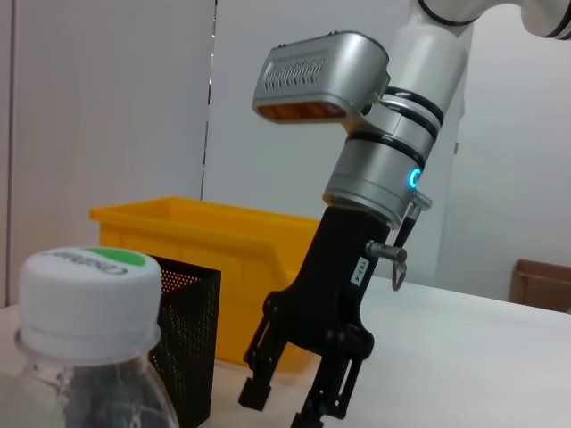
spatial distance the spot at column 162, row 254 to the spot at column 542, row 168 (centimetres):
227.3
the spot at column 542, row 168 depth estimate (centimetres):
238.1
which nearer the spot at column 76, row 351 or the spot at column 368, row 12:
spot at column 76, row 351
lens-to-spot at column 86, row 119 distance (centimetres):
63.9
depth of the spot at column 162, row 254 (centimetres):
49.5
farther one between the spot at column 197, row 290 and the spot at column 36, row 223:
spot at column 36, row 223
